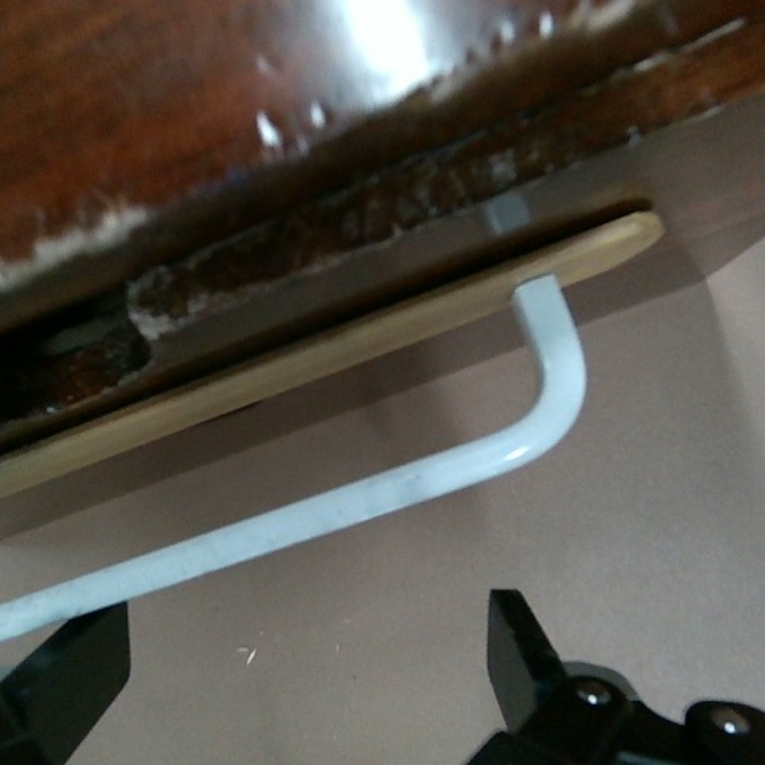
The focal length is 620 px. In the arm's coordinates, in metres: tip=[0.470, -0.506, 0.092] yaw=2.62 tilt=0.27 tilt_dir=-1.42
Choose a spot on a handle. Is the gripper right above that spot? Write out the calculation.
Handle: pixel (309, 518)
Going straight down, the gripper lands at: (364, 564)
Gap right in the picture ≈ 0.015 m (measured parallel to the ground, though from here the point appears left of the landing spot)
Gap up in the picture ≈ 0.032 m
Picture right, in the arm's axes = (cos(yaw), sin(yaw)) = (cos(2.62), sin(2.62)) = (-0.867, 0.498)
Picture up, in the arm's axes = (-sin(yaw), cos(yaw)) = (-0.498, -0.867)
Move = gap right × picture right + gap up × picture up = 0.015 × (-0.867, 0.498) + 0.032 × (-0.498, -0.867) = (-0.029, -0.020) m
Goal = tip + move = (0.470, -0.506) + (-0.029, -0.020) = (0.441, -0.526) m
Distance to move = √((-0.029)² + (-0.020)²) = 0.035 m
Lined up (within 0.02 m)? 0.035 ≥ 0.02, so no
